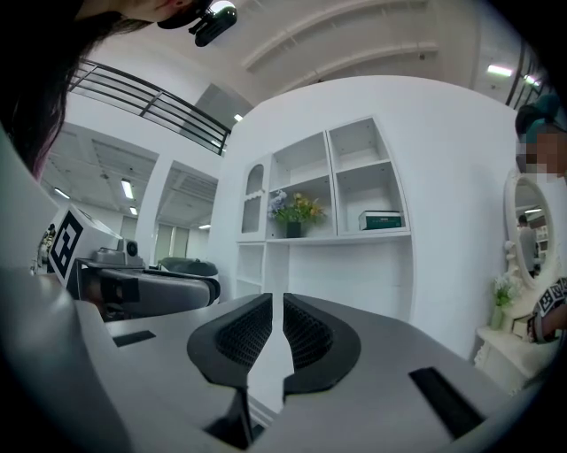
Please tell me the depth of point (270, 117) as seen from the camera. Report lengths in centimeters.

roughly 155.3 centimeters

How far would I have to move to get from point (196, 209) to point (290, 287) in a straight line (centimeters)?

roughly 367.6 centimeters

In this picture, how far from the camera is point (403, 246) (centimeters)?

roughly 53.5 centimeters

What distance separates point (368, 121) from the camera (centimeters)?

roughly 54.2 centimeters

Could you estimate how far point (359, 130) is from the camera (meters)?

roughly 0.612 meters

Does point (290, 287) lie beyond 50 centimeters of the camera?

yep

